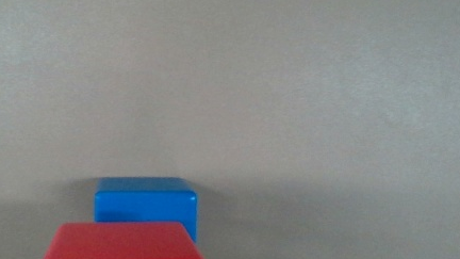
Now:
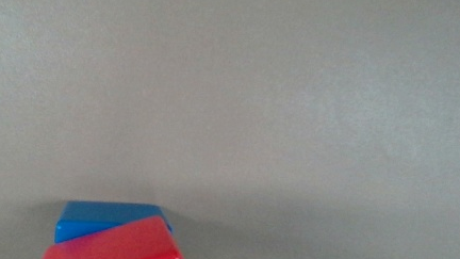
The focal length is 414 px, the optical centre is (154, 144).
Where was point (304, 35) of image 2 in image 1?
[306, 15]
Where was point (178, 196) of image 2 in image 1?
[198, 168]
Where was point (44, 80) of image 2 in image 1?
[72, 70]
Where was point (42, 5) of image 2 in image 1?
[66, 2]
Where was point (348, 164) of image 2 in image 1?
[353, 132]
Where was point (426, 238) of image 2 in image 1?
[429, 196]
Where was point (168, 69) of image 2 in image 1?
[184, 54]
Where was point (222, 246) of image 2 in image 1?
[240, 212]
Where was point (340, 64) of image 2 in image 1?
[341, 40]
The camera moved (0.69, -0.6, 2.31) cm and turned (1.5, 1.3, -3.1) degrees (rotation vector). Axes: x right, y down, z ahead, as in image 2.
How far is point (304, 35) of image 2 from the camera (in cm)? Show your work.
In image 1: (306, 15)
Lens distortion: small
With the camera's turn undone = (306, 15) rotated by (-1.5, -1.3, 3.1) degrees = (301, 36)
Disparity in x = 301 - 304 = -3 px, too small to triangulate
Depth ≈ 22.6 cm
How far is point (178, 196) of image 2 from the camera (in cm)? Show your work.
In image 1: (198, 168)
Lens distortion: small
With the camera's turn undone = (198, 168) rotated by (-1.5, -1.3, 3.1) degrees = (187, 181)
Disparity in y = 181 - 196 = -15 px
Pixels from centre = 181 - 144 = 37 px
Depth = (focal length · move down - pixels from centre · move ahead) / disparity = (414 · (-0.6) - 37 · 2.31) / (-15) = (-248.4 - 85.47) / (-15) = -333.87 / (-15) = 22.3 cm
